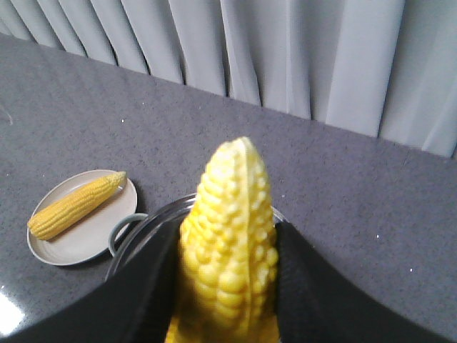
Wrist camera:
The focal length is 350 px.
(1) Give the position of the corn in the camera frame (x right, y down, z forward), in millimetres.
Solution: (-280, 88, 602)
